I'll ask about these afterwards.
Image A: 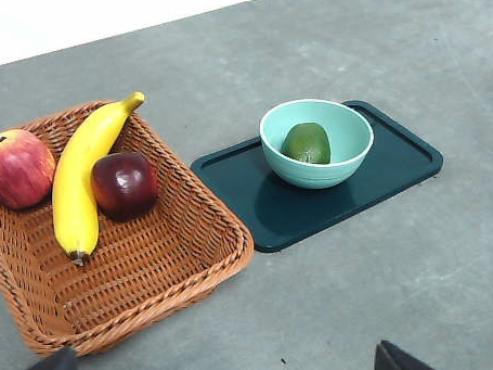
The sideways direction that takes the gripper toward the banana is left.
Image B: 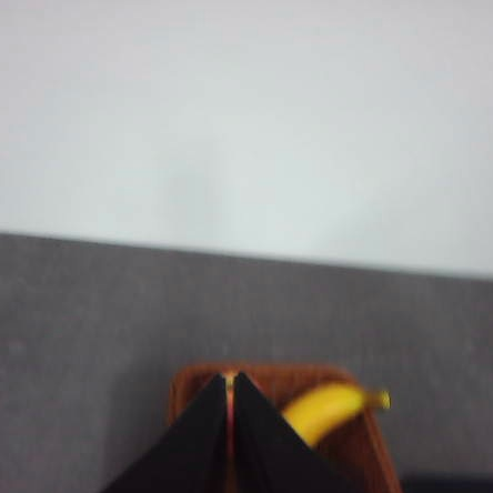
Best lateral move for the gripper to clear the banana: left.
